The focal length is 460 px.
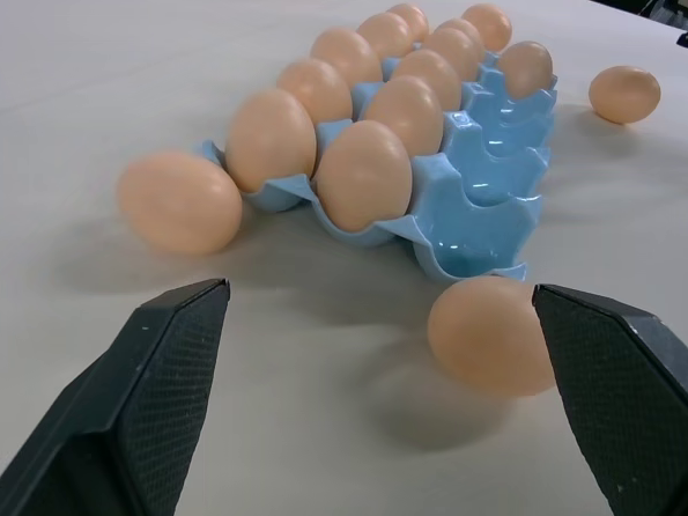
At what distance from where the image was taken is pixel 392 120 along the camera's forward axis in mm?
207

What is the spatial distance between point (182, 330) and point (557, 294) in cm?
7.4

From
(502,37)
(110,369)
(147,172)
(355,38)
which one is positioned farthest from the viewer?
(502,37)

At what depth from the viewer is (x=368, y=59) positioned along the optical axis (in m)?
0.253

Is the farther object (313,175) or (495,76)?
(495,76)

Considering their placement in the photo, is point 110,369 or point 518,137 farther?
point 518,137

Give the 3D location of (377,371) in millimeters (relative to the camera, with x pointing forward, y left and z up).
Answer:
(160, -12, -40)

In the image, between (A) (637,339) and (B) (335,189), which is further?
(B) (335,189)

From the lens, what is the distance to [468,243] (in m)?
0.201

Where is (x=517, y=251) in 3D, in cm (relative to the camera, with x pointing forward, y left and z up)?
(19.5, -7.5, 0.3)

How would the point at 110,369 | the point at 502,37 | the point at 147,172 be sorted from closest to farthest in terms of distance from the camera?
the point at 110,369, the point at 147,172, the point at 502,37

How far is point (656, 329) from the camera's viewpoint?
0.230ft

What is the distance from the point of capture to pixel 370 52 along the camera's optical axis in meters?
0.258

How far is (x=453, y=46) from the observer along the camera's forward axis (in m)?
0.278

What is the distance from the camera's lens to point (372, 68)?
0.254 metres

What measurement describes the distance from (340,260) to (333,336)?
4.5cm

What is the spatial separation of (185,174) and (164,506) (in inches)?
4.99

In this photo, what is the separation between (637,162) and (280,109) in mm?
261

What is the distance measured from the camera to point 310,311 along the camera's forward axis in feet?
0.587

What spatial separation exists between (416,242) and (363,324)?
0.126ft

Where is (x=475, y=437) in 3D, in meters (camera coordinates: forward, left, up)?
(0.143, -0.042, -0.058)

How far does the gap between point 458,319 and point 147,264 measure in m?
0.126

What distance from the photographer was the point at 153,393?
0.065 metres
